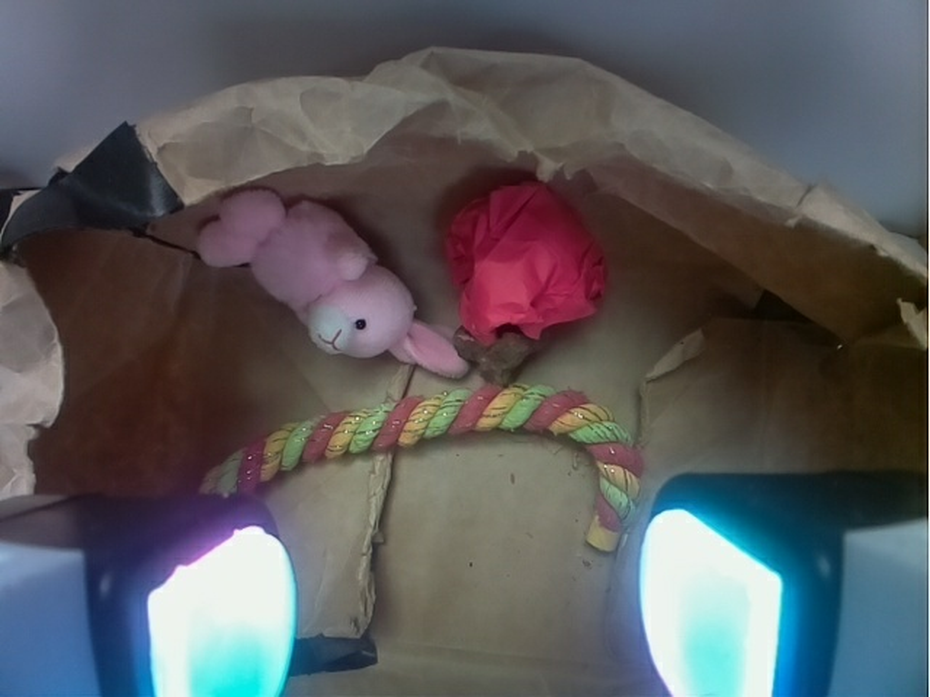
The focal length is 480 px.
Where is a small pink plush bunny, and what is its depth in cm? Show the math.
Location: (305, 254)
Edge pixels: (223, 201), (456, 377)
Span in the image = √((456 - 223)² + (377 - 201)²) = 292 px
True span ≈ 10.9 cm
Distance = focal length × true span / span in the image = 480 × 10.9 / 292 = 17.9 cm
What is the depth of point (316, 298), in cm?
17.3
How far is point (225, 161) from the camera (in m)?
0.102
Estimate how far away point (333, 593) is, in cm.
19.3
